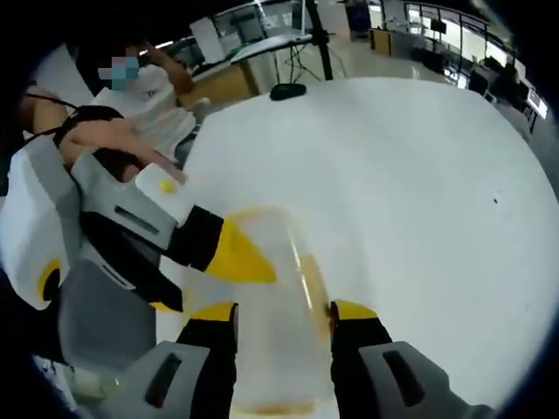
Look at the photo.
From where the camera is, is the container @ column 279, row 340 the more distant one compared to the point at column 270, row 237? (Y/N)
N
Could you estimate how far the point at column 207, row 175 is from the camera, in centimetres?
33.1 centimetres
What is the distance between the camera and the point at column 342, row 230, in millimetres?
211 millimetres
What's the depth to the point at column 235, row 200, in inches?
11.0 inches
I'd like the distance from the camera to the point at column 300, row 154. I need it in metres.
0.293 metres
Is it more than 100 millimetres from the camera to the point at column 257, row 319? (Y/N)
Y
